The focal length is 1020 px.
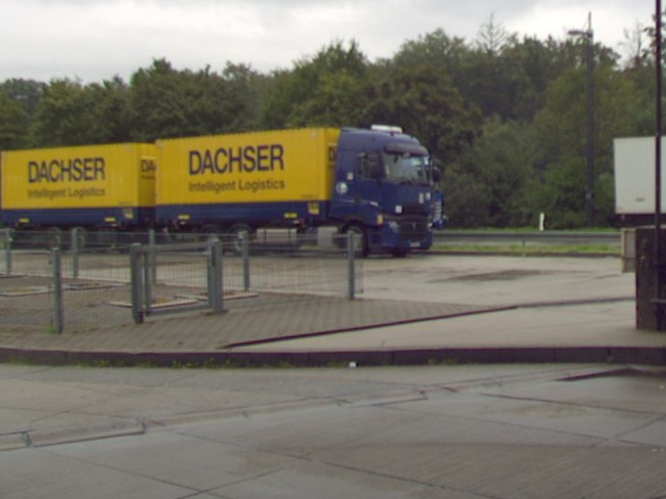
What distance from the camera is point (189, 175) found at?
3557cm

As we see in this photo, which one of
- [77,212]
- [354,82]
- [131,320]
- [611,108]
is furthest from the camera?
[354,82]

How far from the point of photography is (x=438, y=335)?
10679 millimetres

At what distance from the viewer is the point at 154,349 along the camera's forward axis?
1056 cm

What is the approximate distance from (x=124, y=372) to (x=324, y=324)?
2.85 meters

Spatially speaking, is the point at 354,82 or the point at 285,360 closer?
the point at 285,360

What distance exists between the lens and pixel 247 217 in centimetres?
3383

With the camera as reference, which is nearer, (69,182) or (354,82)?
(69,182)

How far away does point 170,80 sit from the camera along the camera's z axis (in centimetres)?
6568

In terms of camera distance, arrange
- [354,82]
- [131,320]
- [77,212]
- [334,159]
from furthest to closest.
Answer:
[354,82]
[77,212]
[334,159]
[131,320]

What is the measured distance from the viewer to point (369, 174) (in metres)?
30.4

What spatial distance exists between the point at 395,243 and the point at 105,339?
782 inches

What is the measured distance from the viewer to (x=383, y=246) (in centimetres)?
3048

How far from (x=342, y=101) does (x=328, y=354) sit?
44305 mm

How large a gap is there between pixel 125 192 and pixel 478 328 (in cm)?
2808

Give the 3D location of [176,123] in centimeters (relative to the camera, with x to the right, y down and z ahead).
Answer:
(-891, -712, 5961)

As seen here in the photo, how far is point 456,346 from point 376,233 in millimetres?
21023

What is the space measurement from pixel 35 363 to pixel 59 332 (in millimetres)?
1059

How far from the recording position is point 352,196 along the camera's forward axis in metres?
31.1

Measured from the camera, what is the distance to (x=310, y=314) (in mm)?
13097

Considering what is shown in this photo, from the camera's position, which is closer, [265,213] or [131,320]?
[131,320]

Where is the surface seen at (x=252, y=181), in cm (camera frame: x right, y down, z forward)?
(-259, -218, 3369)

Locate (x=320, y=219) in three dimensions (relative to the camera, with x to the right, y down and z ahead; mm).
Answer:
(-349, -936, 31894)
